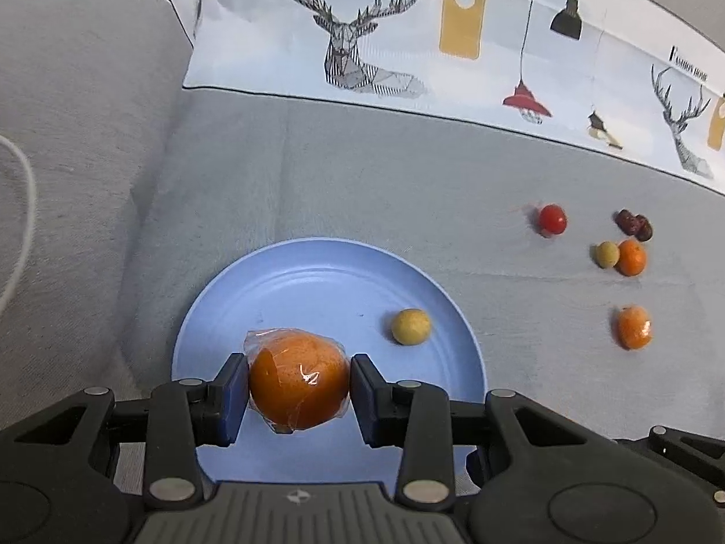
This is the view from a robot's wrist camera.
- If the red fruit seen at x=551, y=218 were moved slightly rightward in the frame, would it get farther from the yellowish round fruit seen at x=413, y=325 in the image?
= yes
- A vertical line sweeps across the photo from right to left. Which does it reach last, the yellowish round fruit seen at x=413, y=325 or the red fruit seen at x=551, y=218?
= the yellowish round fruit
